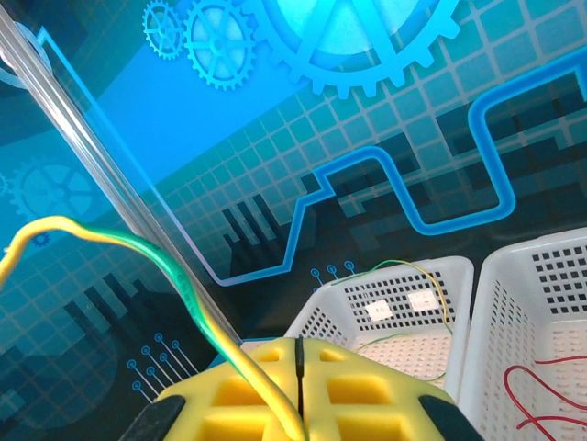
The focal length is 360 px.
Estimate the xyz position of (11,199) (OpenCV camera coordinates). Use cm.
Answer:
(-50.3, -4.3, 63.1)

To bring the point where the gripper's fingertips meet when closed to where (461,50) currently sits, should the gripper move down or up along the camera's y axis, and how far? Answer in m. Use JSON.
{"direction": "up", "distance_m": 0.217}

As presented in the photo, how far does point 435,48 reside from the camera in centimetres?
38.5

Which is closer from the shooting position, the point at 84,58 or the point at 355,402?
the point at 355,402

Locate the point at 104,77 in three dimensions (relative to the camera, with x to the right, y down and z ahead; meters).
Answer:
(-0.346, -0.266, 0.645)

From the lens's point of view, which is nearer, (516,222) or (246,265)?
(516,222)

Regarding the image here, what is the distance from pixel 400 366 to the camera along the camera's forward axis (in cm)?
50.5

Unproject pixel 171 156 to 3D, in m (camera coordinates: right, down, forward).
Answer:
(-0.228, -0.125, 0.666)

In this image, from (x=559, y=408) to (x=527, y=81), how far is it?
0.326 m

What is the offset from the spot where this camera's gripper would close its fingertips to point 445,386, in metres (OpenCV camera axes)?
(0.134, 0.112, 0.228)

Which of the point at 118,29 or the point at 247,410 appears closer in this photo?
the point at 247,410

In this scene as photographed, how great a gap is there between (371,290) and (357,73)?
0.322m

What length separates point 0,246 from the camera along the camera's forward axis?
0.605m

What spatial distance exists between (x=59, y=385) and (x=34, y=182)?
14.50 inches

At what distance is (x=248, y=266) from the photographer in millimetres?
721

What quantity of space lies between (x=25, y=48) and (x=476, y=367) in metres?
0.892

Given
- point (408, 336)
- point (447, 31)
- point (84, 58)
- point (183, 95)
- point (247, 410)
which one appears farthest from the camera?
point (84, 58)

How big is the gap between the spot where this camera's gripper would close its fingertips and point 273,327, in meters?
0.722

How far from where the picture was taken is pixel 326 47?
44.0 cm

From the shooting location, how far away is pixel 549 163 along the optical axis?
1.268ft

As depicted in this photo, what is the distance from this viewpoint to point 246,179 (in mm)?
609

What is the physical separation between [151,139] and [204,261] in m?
0.275

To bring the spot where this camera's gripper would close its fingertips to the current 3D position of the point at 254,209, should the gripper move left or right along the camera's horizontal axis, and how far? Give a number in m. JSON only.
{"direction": "left", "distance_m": 0.072}

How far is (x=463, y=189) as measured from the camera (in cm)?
44.6

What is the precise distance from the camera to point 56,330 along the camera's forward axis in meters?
0.634

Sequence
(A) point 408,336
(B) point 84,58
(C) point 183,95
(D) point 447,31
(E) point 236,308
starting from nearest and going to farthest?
1. (D) point 447,31
2. (A) point 408,336
3. (C) point 183,95
4. (B) point 84,58
5. (E) point 236,308

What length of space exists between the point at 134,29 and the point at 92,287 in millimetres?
470
